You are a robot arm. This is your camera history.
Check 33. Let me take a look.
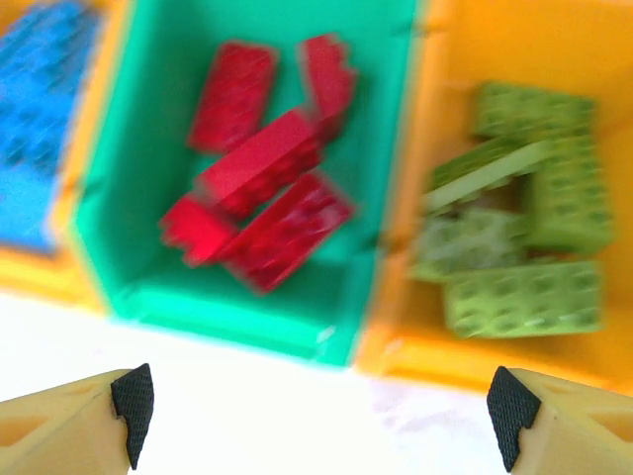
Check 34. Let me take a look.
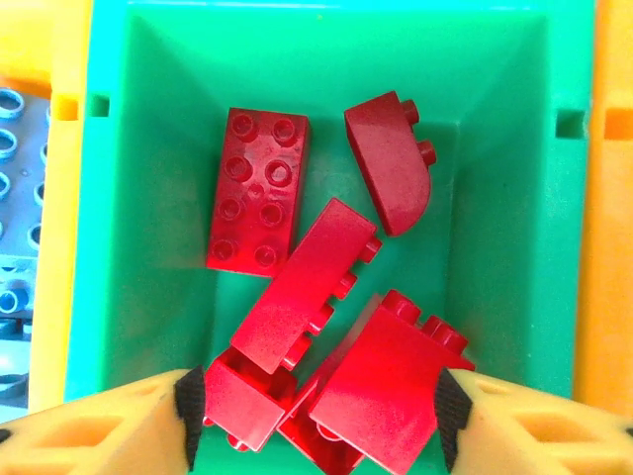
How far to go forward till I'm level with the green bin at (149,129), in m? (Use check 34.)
0.043m
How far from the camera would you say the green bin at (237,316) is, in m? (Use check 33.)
0.179m
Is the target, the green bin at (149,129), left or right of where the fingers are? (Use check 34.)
left
